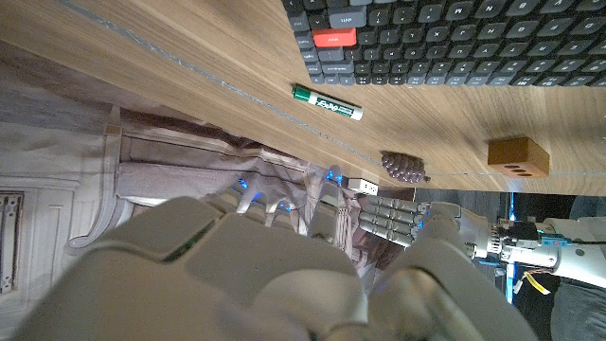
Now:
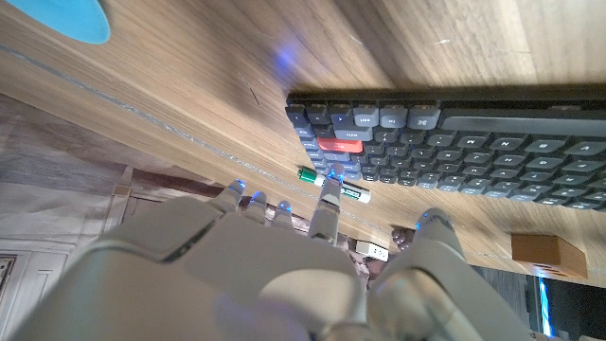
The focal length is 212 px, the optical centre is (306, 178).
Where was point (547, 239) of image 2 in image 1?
[519, 141]
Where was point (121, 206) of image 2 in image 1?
[116, 145]
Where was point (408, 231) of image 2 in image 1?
[397, 155]
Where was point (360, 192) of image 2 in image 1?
[352, 109]
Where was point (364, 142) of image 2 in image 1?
[358, 29]
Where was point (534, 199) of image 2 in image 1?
[510, 81]
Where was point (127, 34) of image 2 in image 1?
out of view
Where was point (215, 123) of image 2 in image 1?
[204, 34]
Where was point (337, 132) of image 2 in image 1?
[332, 17]
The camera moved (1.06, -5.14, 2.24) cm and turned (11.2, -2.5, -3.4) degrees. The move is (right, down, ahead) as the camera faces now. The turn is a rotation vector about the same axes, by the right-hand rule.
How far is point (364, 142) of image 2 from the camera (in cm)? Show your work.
Same point in image 1: (358, 29)
Lens distortion: small, but non-square pixels can throw off triangulation
Depth by eye ≈ 18.4 cm
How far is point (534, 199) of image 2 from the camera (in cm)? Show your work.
Same point in image 1: (510, 81)
Lens distortion: small, but non-square pixels can throw off triangulation
Depth by eye ≈ 18.3 cm
